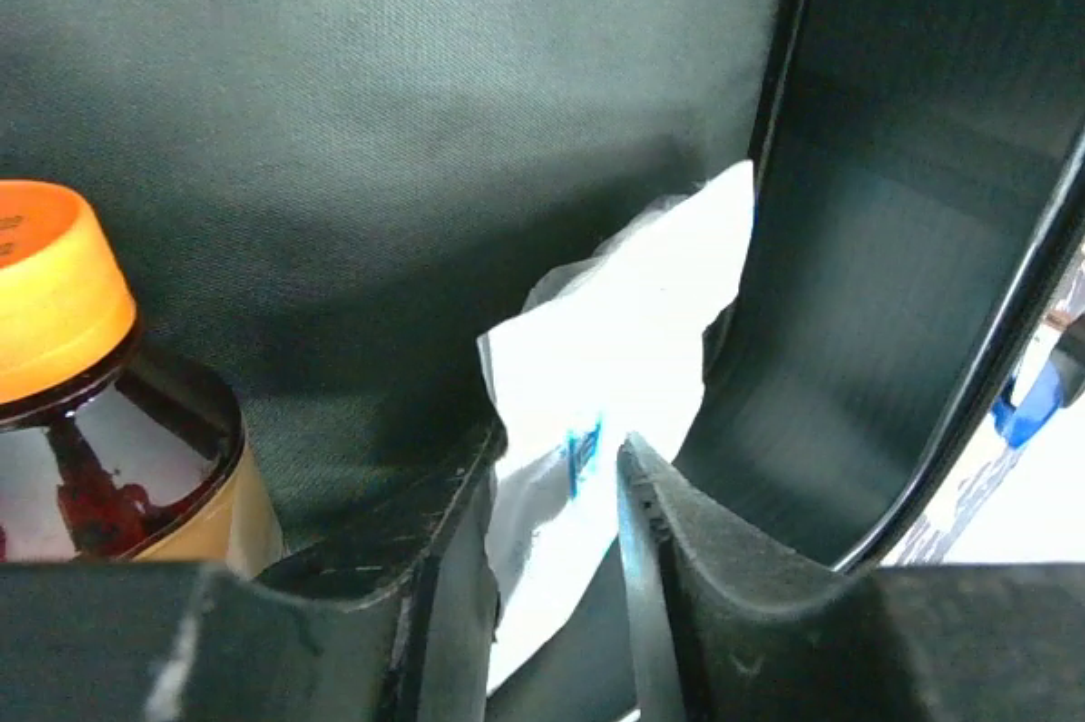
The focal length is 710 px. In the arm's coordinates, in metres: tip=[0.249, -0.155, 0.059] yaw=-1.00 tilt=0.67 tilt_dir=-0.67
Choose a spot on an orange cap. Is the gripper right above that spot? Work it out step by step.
Orange cap: pixel (66, 300)
Going straight down, the gripper lands at: (558, 439)
Gap right in the picture ≈ -0.068 m
Gap up in the picture ≈ 0.061 m
Picture right, in the arm's axes = (cos(yaw), sin(yaw)) = (cos(-1.00), sin(-1.00)) = (0.540, -0.841)
Picture up, in the arm's axes = (-sin(yaw), cos(yaw)) = (0.841, 0.540)
Move = gap right × picture right + gap up × picture up = -0.068 × (0.540, -0.841) + 0.061 × (0.841, 0.540) = (0.015, 0.090) m
Goal = tip + move = (0.249, -0.155) + (0.015, 0.090) = (0.264, -0.065) m
Length of the move = √(0.015² + 0.090²) = 0.091 m
Lined up (within 0.02 m)? 0.091 ≥ 0.02, so no
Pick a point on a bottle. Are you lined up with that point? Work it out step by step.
Bottle: pixel (127, 461)
Going straight down, the gripper lands at: (558, 439)
Gap right in the picture ≈ -0.070 m
Gap up in the picture ≈ 0.039 m, after correcting for the viewing angle (in raw pixels, the point is below the landing spot)
Picture right, in the arm's axes = (cos(yaw), sin(yaw)) = (cos(-1.00), sin(-1.00)) = (0.540, -0.841)
Picture up, in the arm's axes = (-sin(yaw), cos(yaw)) = (0.841, 0.540)
Move = gap right × picture right + gap up × picture up = -0.070 × (0.540, -0.841) + 0.039 × (0.841, 0.540) = (-0.005, 0.080) m
Goal = tip + move = (0.249, -0.155) + (-0.005, 0.080) = (0.244, -0.075) m
Length of the move = √((-0.005)² + 0.080²) = 0.080 m
Lined up (within 0.02 m)? 0.080 ≥ 0.02, so no
